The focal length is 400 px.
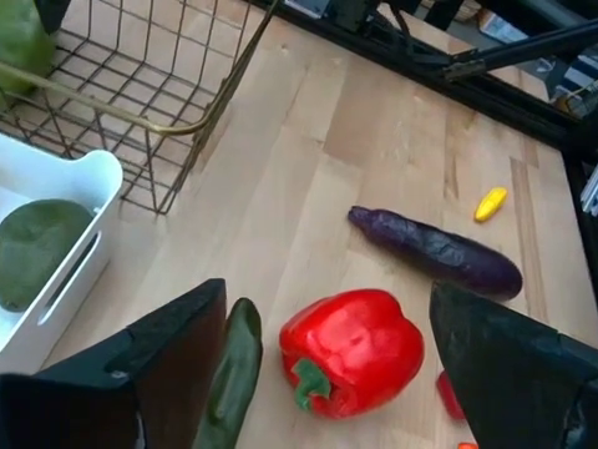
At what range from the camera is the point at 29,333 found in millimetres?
189

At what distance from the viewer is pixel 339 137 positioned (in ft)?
1.415

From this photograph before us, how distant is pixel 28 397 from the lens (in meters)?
0.039

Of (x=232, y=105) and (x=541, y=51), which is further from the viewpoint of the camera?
(x=541, y=51)

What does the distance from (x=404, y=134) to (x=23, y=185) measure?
38.0cm

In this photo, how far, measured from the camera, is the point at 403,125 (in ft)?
1.580

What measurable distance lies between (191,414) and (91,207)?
216 millimetres

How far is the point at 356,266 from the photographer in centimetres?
34.7

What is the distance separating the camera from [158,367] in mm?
67

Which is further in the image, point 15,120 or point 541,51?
point 541,51

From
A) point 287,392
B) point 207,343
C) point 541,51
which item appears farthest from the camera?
point 541,51

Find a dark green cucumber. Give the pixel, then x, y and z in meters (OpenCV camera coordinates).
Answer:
[229,373], at (-0.041, 0.088, 0.236)

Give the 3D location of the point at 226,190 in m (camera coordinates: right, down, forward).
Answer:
(-0.063, -0.029, 0.346)

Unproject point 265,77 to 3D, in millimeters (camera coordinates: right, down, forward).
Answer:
(-37, -161, 444)

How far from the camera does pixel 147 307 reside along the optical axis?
272mm

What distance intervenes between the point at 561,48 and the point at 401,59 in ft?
0.599

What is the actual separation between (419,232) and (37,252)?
28.1 centimetres

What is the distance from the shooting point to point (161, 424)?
0.069 metres
